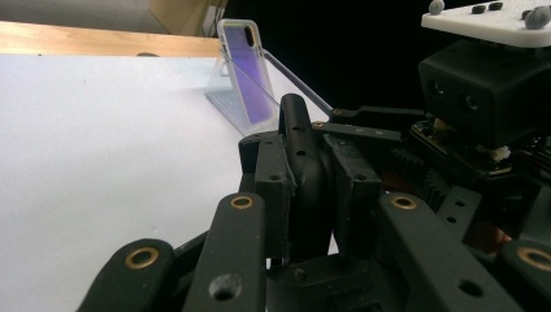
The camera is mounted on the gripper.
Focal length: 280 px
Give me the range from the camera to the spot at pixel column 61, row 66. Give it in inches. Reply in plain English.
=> Seen from the camera, the spot at pixel column 61, row 66 lies at a depth of 12.5 inches.
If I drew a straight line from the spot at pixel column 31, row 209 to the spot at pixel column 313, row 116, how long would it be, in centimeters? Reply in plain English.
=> As the crow flies, the spot at pixel column 31, row 209 to the spot at pixel column 313, row 116 is 41.1 centimeters.
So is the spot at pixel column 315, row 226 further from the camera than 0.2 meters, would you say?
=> no
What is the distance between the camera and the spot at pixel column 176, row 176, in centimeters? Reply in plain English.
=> From where the picture was taken, the spot at pixel column 176, row 176 is about 28.6 centimeters away.
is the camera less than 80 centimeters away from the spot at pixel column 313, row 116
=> yes
